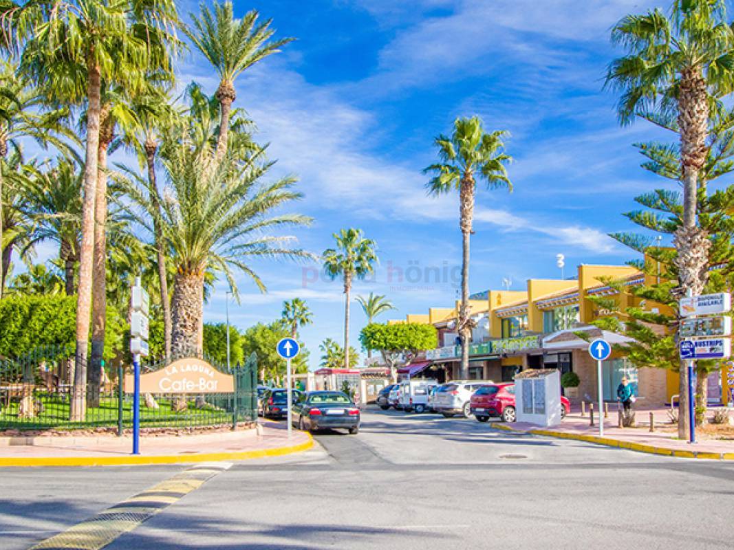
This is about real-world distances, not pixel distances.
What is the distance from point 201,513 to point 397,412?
99.5 feet

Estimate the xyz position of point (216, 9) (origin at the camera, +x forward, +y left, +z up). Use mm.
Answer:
(27663, 5406, 9548)

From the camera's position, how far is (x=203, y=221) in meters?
22.3

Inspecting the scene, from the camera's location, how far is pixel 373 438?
21.6 m

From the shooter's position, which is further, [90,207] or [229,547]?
[90,207]

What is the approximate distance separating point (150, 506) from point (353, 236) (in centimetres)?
5135

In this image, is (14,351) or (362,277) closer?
(14,351)

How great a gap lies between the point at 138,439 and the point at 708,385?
2354 centimetres

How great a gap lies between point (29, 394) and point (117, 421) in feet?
7.95

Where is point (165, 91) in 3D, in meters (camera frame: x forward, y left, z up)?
(29.64, 7.74, 7.04)

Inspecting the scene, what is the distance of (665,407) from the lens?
32.4 meters

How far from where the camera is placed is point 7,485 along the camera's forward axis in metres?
11.9

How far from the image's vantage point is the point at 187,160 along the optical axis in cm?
2272

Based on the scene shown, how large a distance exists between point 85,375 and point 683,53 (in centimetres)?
1749

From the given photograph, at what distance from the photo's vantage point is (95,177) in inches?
805

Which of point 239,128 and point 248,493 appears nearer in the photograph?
point 248,493

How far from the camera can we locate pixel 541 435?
73.0 feet

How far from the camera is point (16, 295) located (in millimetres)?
32077

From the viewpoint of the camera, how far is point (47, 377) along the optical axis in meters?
32.1

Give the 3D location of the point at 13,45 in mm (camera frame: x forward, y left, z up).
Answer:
(20076, 9156, 5961)

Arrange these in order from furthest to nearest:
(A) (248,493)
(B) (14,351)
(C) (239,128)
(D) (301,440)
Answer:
(C) (239,128), (B) (14,351), (D) (301,440), (A) (248,493)

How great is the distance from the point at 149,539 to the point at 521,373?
20.5 metres

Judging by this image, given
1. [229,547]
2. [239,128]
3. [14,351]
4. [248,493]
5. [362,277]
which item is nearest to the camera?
[229,547]
